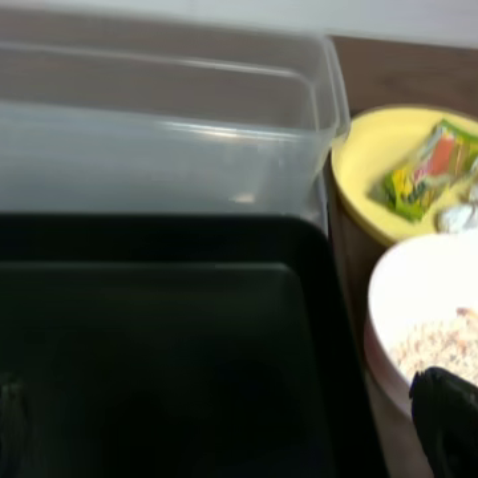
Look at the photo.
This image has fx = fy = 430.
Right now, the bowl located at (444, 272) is 0.23 m from the gripper tips.
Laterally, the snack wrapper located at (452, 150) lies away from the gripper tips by 0.20 m to the right.
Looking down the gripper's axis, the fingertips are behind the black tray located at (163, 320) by 0.15 m.
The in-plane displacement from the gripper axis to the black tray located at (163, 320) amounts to 0.03 m to the left and 0.09 m down.
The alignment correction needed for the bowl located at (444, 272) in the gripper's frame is 0.14 m to the right and 0.07 m down.
